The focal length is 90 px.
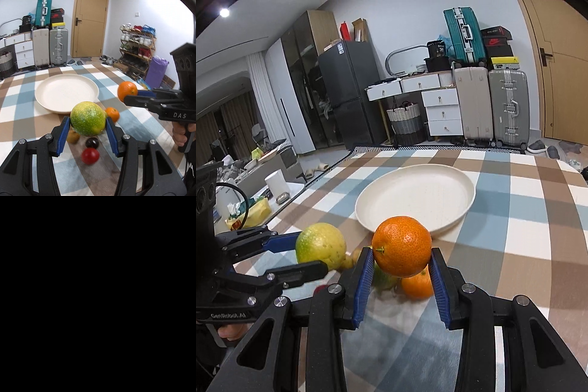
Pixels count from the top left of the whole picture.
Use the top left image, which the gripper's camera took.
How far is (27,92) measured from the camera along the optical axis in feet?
1.041

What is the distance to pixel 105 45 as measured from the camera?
2733 mm

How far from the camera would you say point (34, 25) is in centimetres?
114.0

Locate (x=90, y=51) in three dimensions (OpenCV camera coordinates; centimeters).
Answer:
(-21.2, -148.1, 269.8)

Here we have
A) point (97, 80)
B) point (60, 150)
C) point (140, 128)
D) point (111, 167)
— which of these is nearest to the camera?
point (60, 150)

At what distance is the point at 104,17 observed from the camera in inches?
82.07

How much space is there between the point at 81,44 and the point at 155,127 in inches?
110.61

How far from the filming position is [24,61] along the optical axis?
4.738ft

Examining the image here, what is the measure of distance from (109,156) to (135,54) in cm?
201.7

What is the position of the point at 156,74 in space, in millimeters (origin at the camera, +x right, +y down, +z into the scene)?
(1097, -419, 1441)

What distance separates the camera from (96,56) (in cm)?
290.5

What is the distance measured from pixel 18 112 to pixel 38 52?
1.920 m

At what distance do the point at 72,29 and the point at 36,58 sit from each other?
4.259 feet

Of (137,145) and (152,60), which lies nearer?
(137,145)

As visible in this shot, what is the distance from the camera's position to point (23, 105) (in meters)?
0.258

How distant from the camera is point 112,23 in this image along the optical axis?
2128 millimetres

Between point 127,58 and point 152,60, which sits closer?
point 152,60
